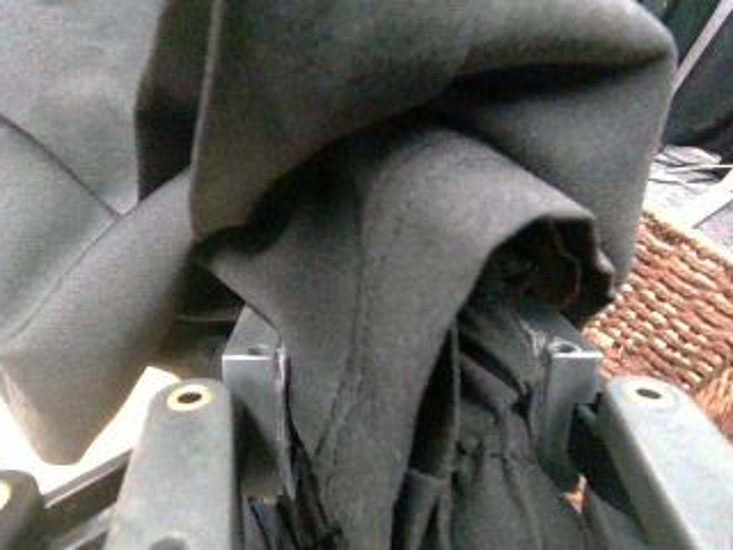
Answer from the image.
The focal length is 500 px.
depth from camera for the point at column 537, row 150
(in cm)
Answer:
The image puts the point at column 537, row 150 at a depth of 7.6 centimeters.
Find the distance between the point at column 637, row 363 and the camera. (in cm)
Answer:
The camera is separated from the point at column 637, row 363 by 38.7 centimeters.
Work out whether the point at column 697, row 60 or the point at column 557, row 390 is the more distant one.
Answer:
Comparing how far the point at column 697, row 60 and the point at column 557, row 390 are from the camera, the farther is the point at column 697, row 60.
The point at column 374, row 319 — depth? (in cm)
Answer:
The distance between the lens and the point at column 374, row 319 is 7.1 centimeters.
